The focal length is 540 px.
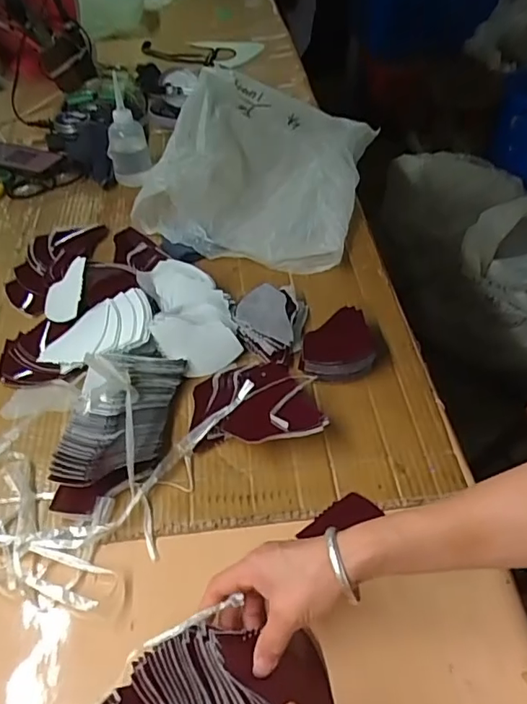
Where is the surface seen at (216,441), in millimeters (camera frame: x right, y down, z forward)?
(-51, 97, 581)

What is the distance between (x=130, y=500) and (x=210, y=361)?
0.188 m

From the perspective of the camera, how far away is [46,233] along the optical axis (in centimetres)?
82.4

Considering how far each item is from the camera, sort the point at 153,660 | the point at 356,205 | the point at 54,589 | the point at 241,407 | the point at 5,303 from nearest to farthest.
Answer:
1. the point at 153,660
2. the point at 54,589
3. the point at 241,407
4. the point at 5,303
5. the point at 356,205

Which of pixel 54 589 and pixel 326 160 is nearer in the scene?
pixel 54 589

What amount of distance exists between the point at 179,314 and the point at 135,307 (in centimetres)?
5.6

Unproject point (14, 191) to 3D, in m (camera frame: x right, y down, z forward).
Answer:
(-0.420, -0.270, 0.904)

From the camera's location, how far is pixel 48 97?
1.053m

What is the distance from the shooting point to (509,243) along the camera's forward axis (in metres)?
1.684

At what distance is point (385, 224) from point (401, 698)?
134.9cm

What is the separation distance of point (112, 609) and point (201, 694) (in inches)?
4.86

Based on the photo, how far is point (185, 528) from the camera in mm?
526

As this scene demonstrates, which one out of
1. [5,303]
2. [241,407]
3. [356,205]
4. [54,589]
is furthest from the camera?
[356,205]

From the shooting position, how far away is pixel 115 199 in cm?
91.7

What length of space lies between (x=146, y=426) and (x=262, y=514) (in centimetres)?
15.5

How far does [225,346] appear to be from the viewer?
2.128 feet

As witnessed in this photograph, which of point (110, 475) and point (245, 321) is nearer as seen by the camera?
point (110, 475)

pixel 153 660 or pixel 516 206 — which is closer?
pixel 153 660

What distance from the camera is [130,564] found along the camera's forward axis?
1.677ft

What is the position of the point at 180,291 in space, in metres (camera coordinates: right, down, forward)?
(-0.105, -0.076, 0.675)

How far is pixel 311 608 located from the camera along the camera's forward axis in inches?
15.71

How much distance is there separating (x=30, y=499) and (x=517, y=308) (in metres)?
1.373

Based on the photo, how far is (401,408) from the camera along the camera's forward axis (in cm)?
60.9
